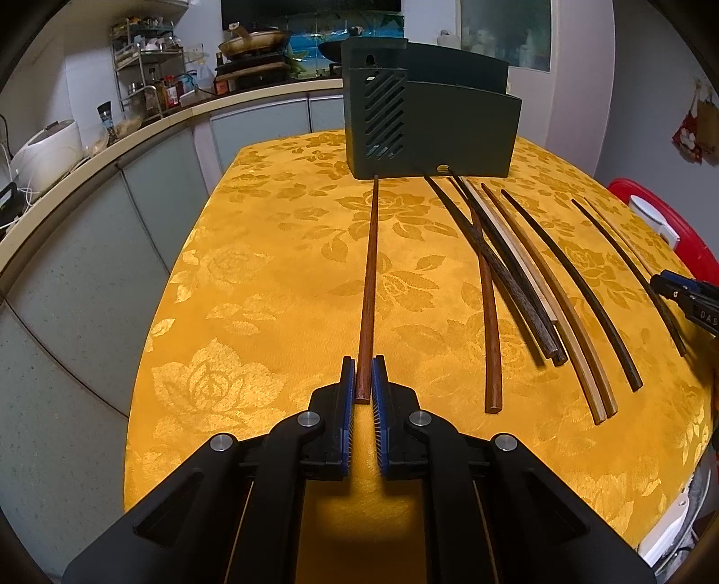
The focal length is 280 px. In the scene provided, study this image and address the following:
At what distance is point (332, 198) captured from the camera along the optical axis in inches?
10.06

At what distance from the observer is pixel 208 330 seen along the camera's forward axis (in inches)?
5.83

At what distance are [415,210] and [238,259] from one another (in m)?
0.15

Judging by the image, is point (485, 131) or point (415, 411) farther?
point (485, 131)

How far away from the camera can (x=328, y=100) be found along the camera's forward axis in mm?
752

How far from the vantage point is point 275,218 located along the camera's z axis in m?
0.23

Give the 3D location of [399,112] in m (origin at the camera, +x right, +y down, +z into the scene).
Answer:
(0.041, -0.188, 0.233)

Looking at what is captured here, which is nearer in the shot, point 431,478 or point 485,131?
point 431,478

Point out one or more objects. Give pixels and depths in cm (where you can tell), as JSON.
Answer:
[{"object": "reddish-brown chopstick", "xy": [369, 279], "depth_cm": 17.4}, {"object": "dark green utensil holder", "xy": [427, 121], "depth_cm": 24.2}, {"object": "rice cooker", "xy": [45, 152]}, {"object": "yellow tablecloth", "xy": [279, 279], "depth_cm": 17.7}, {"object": "kitchen counter", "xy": [112, 156]}]

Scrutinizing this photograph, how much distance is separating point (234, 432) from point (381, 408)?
7.3 centimetres

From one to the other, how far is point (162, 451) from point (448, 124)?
14.14 inches

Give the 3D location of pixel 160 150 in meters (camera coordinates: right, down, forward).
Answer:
(-0.585, -0.435, 0.572)

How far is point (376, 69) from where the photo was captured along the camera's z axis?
0.639 feet

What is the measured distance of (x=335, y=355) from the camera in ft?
0.45

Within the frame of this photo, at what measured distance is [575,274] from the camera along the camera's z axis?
0.17 metres

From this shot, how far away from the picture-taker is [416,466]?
0.06 m

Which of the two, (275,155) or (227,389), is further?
(275,155)

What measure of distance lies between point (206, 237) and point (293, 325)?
0.467 ft
